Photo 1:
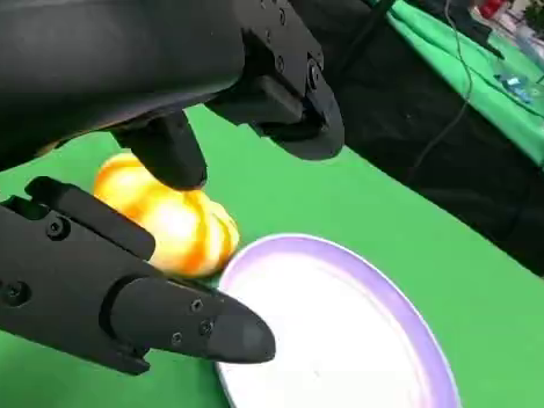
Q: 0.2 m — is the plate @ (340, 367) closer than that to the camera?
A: No
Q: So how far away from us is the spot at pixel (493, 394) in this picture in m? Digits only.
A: 0.390
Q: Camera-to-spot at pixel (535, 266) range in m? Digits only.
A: 0.925
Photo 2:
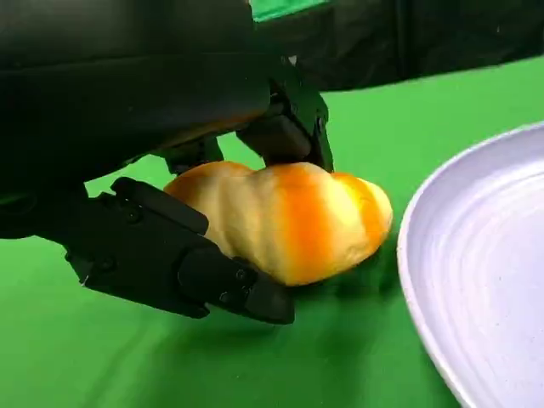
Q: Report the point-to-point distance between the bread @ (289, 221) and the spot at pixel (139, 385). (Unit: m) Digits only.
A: 0.087
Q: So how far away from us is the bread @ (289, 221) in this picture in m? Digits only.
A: 0.115
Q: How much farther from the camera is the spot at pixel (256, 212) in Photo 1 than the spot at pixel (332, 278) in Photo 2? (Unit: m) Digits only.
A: 0.249
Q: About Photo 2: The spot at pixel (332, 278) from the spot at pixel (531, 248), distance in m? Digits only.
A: 0.078
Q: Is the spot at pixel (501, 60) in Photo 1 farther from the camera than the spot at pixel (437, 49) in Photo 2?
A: Yes
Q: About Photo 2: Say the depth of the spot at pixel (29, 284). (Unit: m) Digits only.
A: 0.215
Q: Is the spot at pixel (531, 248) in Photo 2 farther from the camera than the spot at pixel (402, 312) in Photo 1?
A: No
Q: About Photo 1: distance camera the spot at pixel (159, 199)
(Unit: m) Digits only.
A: 0.275
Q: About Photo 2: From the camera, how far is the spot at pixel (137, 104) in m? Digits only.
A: 0.062
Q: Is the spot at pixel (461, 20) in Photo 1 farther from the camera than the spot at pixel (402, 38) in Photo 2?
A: Yes
